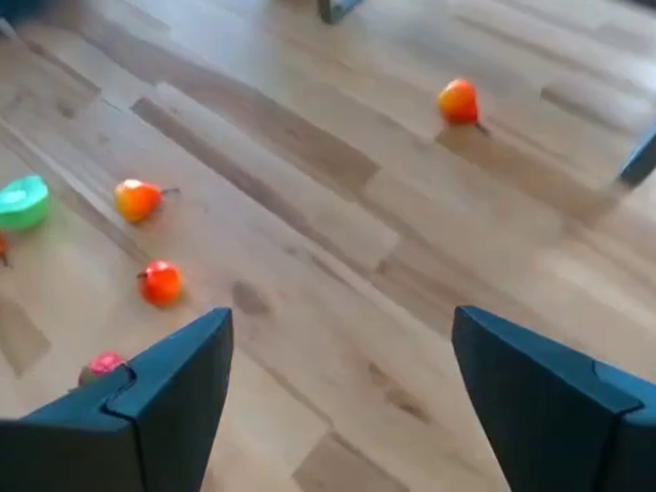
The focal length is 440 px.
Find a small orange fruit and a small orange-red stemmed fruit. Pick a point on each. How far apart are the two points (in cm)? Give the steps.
Small orange fruit: pixel (138, 196), depth ~ 34.3 cm
Small orange-red stemmed fruit: pixel (159, 278), depth ~ 30.9 cm
Offset across the image ~ 6.7 cm
Depth offset = 34.3 - 30.9 = 3.4 cm
Distance = sqrt(offset across the image**2 + depth offset**2) = sqrt(6.7**2 + 3.4**2) = 7.5 cm
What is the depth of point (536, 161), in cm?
34.5
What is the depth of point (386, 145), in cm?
36.6
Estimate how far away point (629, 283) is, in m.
0.30
